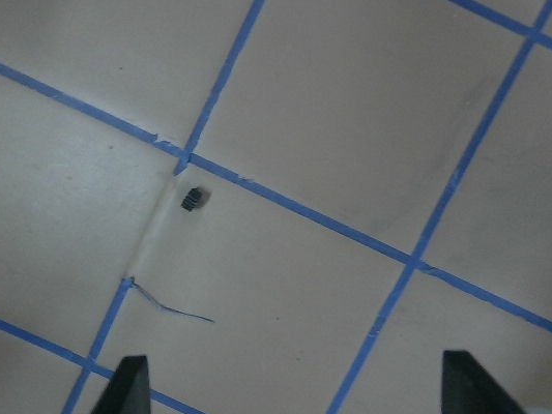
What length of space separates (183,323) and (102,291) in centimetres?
8.9

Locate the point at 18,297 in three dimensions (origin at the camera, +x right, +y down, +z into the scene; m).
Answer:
(-0.264, 0.093, 0.485)

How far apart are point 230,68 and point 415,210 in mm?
225

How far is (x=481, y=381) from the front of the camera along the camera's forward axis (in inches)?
5.03

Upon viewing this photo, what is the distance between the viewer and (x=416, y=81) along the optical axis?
0.452 m

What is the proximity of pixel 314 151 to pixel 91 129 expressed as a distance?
218 mm

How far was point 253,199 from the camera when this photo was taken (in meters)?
0.469

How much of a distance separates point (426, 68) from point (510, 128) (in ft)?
0.324

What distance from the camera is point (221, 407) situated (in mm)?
502

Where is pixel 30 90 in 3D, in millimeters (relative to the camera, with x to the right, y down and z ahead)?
(-239, -113, 454)

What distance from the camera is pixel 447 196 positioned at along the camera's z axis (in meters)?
0.469

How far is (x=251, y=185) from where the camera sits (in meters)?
0.467

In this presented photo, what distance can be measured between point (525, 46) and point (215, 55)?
0.290 metres

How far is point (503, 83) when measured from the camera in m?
0.452

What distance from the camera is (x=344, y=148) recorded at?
462 mm

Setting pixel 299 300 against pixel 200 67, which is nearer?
pixel 200 67

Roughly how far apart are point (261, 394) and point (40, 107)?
36.4 cm

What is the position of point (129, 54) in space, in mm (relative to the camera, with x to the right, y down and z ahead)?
(-140, -146, 448)

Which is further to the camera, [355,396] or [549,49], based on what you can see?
[355,396]

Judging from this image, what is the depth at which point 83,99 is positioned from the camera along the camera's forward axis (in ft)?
1.492

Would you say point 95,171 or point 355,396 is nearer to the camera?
point 95,171
